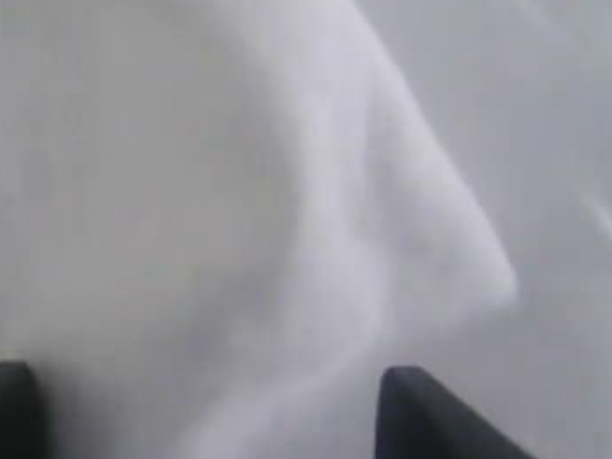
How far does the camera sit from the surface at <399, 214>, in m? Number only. 0.151
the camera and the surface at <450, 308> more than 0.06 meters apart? yes
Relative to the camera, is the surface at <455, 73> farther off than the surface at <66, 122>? yes
